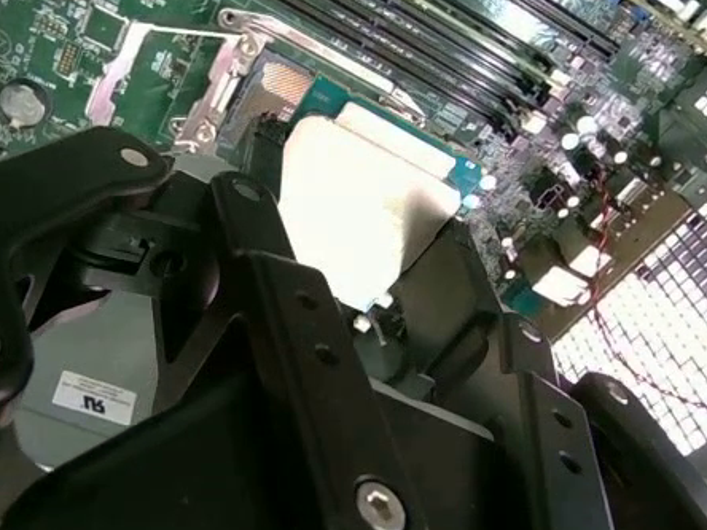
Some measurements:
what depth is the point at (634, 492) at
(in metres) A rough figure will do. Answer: 0.11 m
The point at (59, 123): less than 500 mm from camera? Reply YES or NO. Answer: YES
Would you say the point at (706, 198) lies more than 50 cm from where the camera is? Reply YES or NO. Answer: NO
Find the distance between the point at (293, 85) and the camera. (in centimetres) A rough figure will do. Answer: 27 cm
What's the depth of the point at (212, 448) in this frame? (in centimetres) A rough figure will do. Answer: 7 cm
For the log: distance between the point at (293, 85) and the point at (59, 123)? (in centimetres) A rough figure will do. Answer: 11 cm
